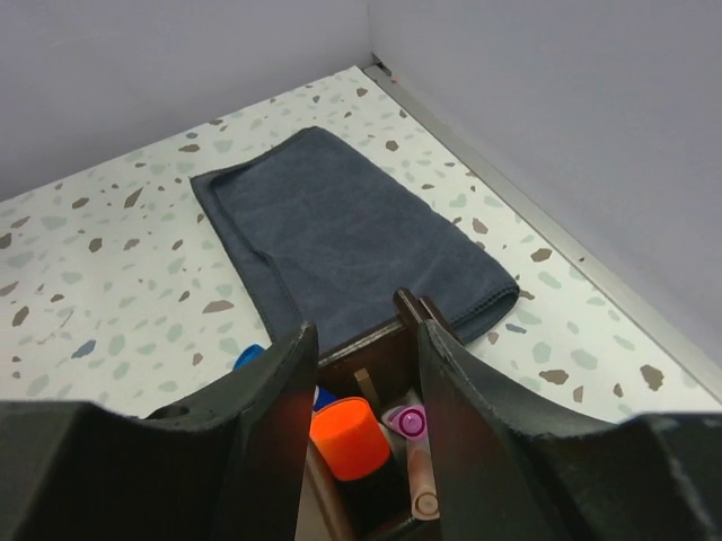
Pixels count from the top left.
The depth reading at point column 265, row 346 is 36.4 centimeters.
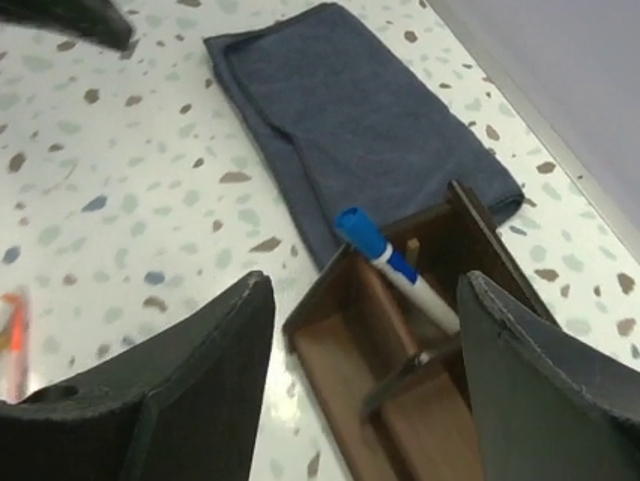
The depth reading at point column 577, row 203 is 52.5 centimeters.
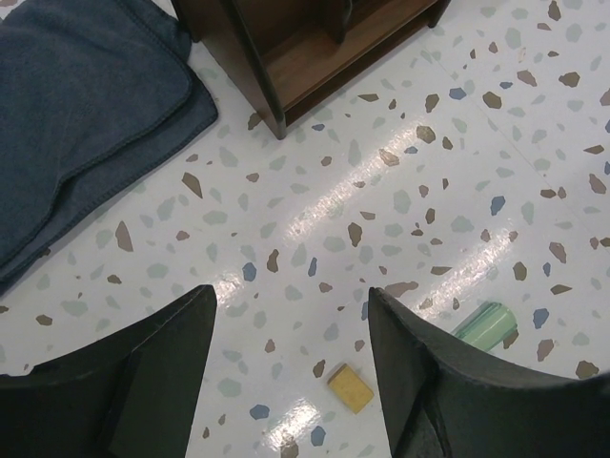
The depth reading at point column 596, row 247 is 32.4 centimeters.
